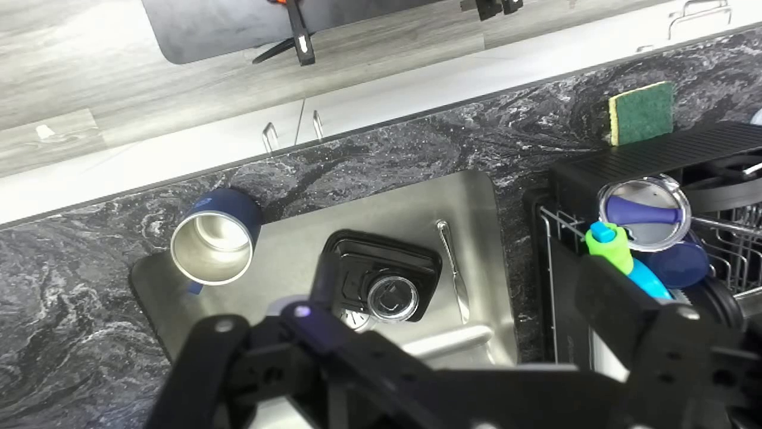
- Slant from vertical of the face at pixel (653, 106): 87 degrees
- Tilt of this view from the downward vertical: 24 degrees
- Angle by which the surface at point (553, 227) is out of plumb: 10 degrees
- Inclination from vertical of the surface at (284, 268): 87 degrees
